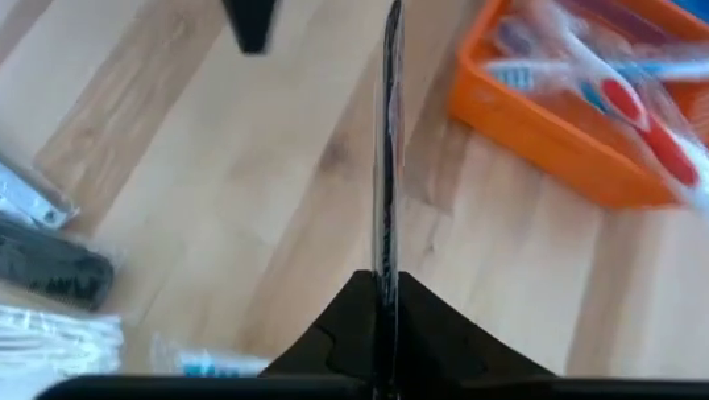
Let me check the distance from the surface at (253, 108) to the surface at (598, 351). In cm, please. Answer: ~24.3 centimetres
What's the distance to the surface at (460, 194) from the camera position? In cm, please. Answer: ~25.9 centimetres
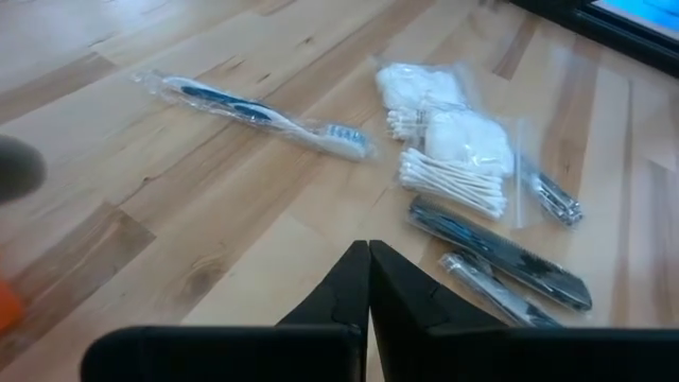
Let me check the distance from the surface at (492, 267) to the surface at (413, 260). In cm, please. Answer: ~5.4 centimetres
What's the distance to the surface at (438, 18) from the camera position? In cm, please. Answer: ~42.3 centimetres
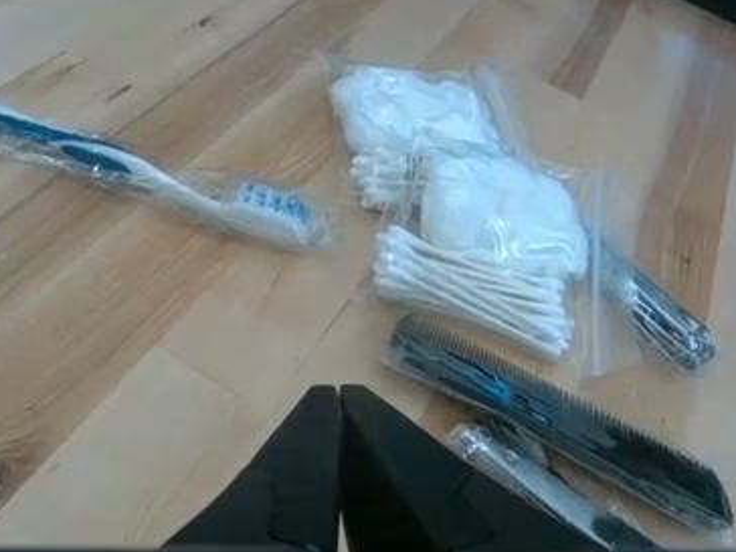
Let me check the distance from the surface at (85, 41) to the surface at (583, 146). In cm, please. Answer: ~25.9 centimetres
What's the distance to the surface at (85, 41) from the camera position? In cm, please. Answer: ~30.0 centimetres
